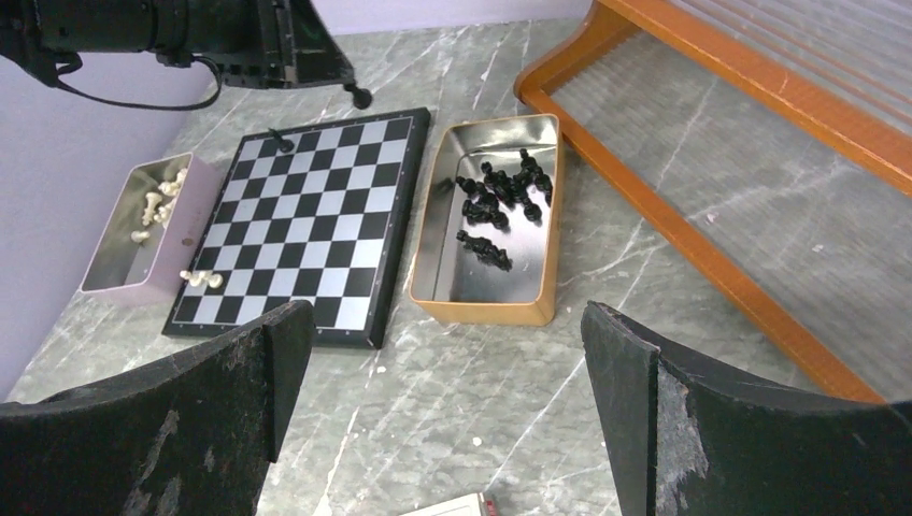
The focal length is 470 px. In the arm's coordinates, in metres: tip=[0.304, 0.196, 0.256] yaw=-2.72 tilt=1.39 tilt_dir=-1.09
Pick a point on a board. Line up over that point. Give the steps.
Board: pixel (302, 241)
Where the gripper would land: (565, 432)
Gap right in the picture ~ -0.263 m
Gap up in the picture ~ 0.208 m
Picture right, in the arm's axes = (cos(yaw), sin(yaw)) = (cos(-2.72), sin(-2.72)) = (-0.912, -0.409)
Picture up, in the arm's axes = (-sin(yaw), cos(yaw)) = (0.409, -0.912)
Move = gap right * picture right + gap up * picture up = -0.263 * (-0.912, -0.409) + 0.208 * (0.409, -0.912) = (0.325, -0.082) m
Goal = tip + move = (0.304, 0.196) + (0.325, -0.082) = (0.629, 0.114) m
Distance to move = sqrt(0.325**2 + (-0.082)**2) = 0.335 m
Lined up before the move (within 0.02 m)? 0.335 >= 0.02, so no
